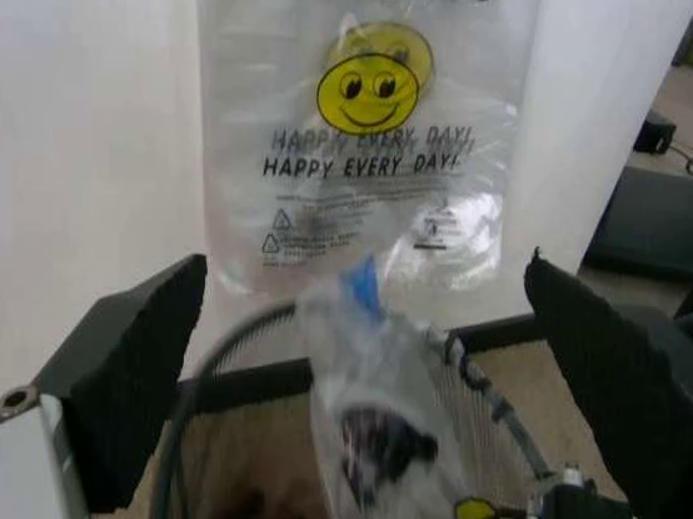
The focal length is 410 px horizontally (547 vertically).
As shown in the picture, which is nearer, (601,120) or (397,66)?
(397,66)

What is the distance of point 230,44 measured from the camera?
1.144 feet

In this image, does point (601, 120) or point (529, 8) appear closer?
point (529, 8)

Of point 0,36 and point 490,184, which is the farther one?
point 490,184

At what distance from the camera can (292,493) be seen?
0.515 metres

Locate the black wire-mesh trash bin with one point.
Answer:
[228,354]

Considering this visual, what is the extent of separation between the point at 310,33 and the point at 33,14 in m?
0.225

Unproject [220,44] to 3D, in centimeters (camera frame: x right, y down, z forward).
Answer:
(-10.8, -13.8, 34.5)

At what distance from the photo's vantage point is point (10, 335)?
0.418m

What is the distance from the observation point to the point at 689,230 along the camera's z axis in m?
1.123

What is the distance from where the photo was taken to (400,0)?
0.375 meters

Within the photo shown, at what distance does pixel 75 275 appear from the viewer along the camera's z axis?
1.366ft

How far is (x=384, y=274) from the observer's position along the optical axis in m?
0.477

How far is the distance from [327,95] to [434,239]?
0.181 metres

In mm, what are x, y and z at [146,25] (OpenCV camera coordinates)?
(-173, -153, 346)

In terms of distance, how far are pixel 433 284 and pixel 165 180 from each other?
310 millimetres

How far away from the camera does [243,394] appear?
580 mm

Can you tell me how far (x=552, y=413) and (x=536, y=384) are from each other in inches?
1.80
